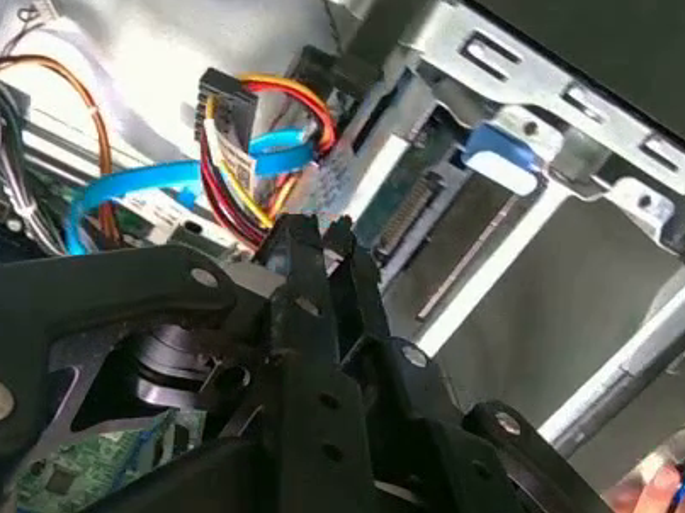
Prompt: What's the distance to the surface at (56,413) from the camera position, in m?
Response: Approximately 0.088 m.

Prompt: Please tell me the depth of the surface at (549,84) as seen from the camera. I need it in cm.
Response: Maybe 14.4 cm.

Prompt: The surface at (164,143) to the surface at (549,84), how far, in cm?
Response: About 21.2 cm.

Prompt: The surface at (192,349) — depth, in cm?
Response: I'd estimate 10.7 cm.

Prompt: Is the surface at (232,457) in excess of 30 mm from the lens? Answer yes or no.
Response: Yes

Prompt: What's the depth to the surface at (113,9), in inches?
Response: The surface at (113,9) sits about 11.2 in away.

